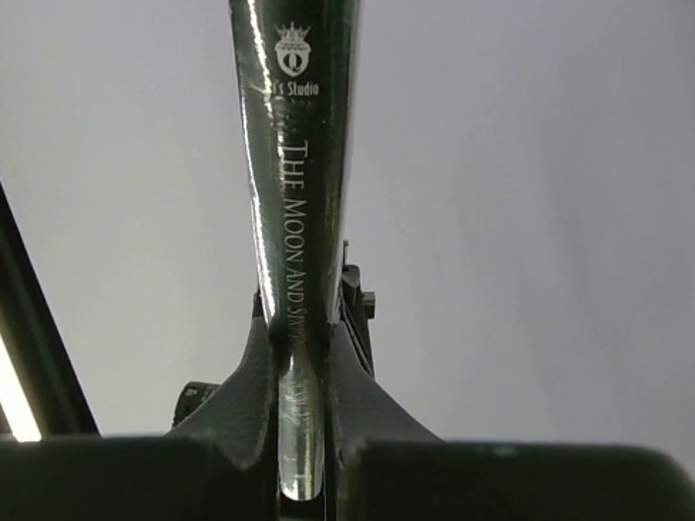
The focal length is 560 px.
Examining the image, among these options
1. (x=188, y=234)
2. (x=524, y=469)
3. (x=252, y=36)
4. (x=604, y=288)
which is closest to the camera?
(x=524, y=469)

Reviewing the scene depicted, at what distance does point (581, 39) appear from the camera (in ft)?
2.033

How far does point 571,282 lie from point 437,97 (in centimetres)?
27.3

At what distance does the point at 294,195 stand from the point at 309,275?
21mm

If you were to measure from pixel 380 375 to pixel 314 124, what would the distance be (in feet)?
2.251

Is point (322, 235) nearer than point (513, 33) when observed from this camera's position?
Yes

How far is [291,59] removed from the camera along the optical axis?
0.251ft

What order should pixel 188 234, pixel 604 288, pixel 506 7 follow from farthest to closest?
pixel 188 234
pixel 604 288
pixel 506 7

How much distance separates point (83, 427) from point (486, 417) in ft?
6.757

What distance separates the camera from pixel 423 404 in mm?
750

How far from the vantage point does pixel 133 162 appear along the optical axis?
0.732 m

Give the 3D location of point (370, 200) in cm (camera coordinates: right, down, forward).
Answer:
(2.8, -7.5, 69.6)

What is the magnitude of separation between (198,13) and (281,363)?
673mm

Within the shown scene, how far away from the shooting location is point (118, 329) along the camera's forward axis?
798 mm

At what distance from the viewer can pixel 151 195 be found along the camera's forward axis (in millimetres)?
739

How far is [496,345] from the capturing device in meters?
0.716

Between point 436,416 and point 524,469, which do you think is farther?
point 436,416

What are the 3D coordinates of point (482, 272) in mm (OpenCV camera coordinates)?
(165, 15, 697)

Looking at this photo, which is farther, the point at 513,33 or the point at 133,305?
the point at 133,305

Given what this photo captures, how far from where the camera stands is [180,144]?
71.6 centimetres

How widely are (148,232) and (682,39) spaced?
67.6 cm

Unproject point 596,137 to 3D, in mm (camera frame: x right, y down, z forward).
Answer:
(279, -139, 641)

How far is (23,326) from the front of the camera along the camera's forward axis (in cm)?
208.4
